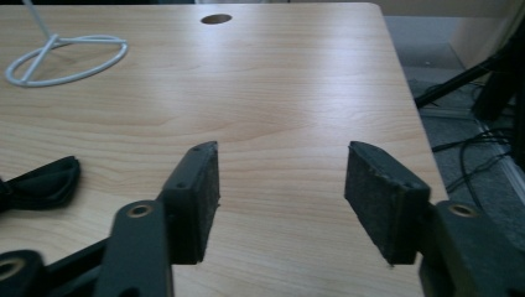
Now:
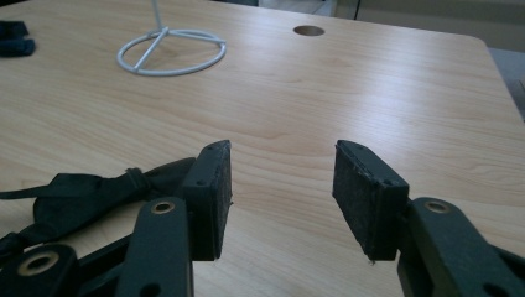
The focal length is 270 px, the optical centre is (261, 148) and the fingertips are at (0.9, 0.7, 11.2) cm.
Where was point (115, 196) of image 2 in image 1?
out of view
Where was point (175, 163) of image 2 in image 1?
[48, 165]
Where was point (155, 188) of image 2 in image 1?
[21, 192]
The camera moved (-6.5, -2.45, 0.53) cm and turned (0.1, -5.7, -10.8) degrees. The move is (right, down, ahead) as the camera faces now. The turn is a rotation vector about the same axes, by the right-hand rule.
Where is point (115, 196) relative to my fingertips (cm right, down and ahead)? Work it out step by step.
Match in image 1: out of view, so can't triangulate
Depth by eye: about 16.3 cm
Right of the camera = (x - centre x) * depth / focal length = (115 - 261) * 16.3 / 270 = -8.8 cm
Down from the camera = (y - centre y) * depth / focal length = (196 - 148) * 16.3 / 270 = 2.9 cm
From the fingertips = (right, down, depth) - fingertips = (-8.8, 2.9, 16.3) - (0.9, 0.7, 11.2) = (-9.7, 2.2, 5.1) cm
Would closing now pinch that exact spot? no
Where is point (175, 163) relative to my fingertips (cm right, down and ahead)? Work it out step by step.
Match in image 1: (48, 165)
Lens distortion: small
Corrected for the turn = (48, 165) rotated by (-0.1, 5.7, 10.8) degrees = (89, 129)
Shift in x = 89 - 175 = -86 px
Pixels from centre = 89 - 261 = -172 px
Depth = (focal length * move right - pixels from centre * move ahead) / shift = (270 * (-6.5) - (-172) * 0.53) / (-86) = (-1755 - (-91.16)) / (-86) = -1663.84 / (-86) = 19.3 cm
Right of the camera = (x - centre x) * depth / focal length = (175 - 261) * 19.3 / 270 = -6.1 cm
Down from the camera = (y - centre y) * depth / focal length = (163 - 148) * 19.3 / 270 = 1.1 cm
From the fingertips = (right, down, depth) - fingertips = (-6.1, 1.1, 19.3) - (0.9, 0.7, 11.2) = (-7.0, 0.4, 8.1) cm
Would closing now pinch that exact spot? no
